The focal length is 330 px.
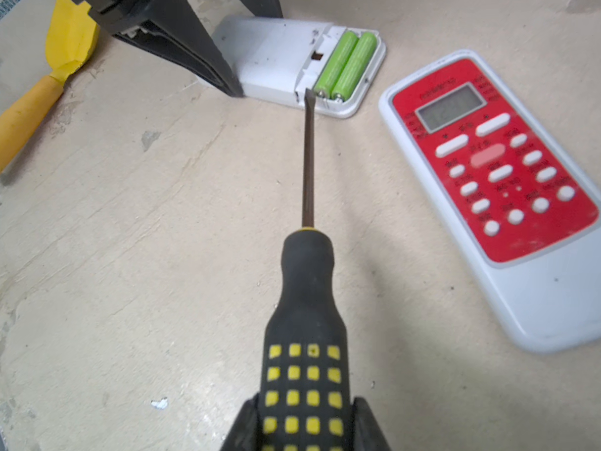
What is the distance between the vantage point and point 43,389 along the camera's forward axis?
192 mm

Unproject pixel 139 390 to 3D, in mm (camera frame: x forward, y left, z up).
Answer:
(172, 83, -80)

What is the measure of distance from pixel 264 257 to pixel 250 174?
5.3 centimetres

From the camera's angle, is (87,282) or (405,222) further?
(87,282)

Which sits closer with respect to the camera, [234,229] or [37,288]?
[234,229]

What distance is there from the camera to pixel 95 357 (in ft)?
0.619

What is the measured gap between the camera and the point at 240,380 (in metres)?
0.157

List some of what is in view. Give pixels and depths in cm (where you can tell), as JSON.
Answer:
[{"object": "tabletop", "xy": [141, 247], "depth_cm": 20.9}, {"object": "red remote", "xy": [517, 185], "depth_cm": 13.5}, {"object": "screwdriver", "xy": [304, 299]}]

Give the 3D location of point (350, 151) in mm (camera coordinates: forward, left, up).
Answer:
(187, -28, 38)

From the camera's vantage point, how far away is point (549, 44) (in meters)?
0.174

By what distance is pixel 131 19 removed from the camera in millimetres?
169

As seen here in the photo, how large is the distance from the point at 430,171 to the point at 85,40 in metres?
0.330

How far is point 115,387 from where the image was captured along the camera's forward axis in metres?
0.177

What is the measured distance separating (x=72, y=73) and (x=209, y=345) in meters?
0.287

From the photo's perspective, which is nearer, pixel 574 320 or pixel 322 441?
pixel 322 441

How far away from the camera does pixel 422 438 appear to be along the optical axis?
126 mm

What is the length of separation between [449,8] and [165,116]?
20.2 centimetres

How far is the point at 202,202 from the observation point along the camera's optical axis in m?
0.207
